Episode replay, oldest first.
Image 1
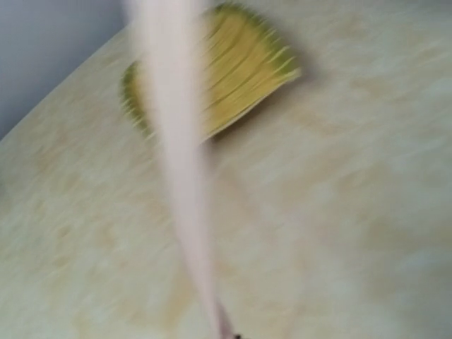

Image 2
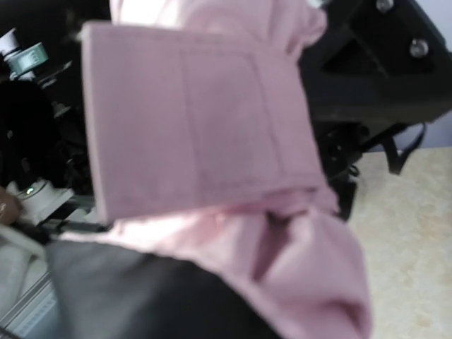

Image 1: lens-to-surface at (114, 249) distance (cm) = 29.7
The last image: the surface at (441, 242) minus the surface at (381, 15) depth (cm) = 31.6
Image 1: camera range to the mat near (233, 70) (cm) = 33.9
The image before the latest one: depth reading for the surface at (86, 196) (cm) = 36.2
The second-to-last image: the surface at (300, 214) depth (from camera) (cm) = 23.5
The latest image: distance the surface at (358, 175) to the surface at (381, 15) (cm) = 56.4
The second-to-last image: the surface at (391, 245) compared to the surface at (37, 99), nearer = surface at (391, 245)
